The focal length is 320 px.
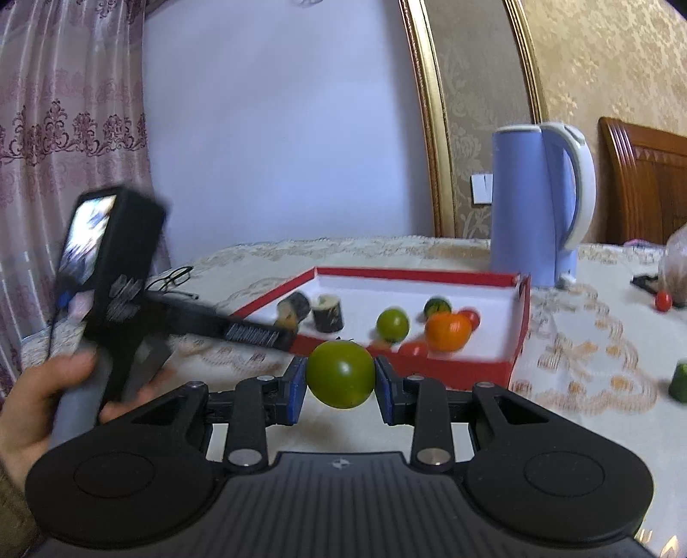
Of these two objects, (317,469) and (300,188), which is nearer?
(317,469)

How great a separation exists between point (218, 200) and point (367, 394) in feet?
4.279

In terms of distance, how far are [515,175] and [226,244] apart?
46.76 inches

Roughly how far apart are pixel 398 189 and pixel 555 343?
2.906 ft

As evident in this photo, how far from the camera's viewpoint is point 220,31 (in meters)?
0.978

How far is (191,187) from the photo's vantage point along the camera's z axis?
126.9cm

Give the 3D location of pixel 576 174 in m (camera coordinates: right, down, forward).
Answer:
(0.291, -0.138, 0.297)

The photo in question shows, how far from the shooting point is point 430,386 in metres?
0.089

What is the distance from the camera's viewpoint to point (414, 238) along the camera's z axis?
30.32 inches

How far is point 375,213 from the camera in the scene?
111.0cm

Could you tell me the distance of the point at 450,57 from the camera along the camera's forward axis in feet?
2.545

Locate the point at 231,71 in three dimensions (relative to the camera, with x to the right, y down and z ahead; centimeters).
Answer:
(-44.2, -88.1, 104.1)

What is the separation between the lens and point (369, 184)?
108.1 cm

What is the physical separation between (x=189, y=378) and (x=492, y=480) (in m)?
0.332

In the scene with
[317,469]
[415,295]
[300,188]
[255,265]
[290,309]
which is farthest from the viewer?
[300,188]

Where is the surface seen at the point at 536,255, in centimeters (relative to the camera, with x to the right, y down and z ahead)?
(27.7, -4.4, 39.0)

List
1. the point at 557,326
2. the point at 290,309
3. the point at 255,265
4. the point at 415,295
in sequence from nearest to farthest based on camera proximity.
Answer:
the point at 557,326
the point at 290,309
the point at 415,295
the point at 255,265

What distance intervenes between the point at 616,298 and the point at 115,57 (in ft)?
6.340

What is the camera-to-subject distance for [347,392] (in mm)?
127

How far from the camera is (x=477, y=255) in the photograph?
0.577 meters

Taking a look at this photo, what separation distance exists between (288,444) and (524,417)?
18.6 cm

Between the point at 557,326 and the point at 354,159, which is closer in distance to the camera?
the point at 557,326

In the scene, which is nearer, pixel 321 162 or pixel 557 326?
pixel 557 326
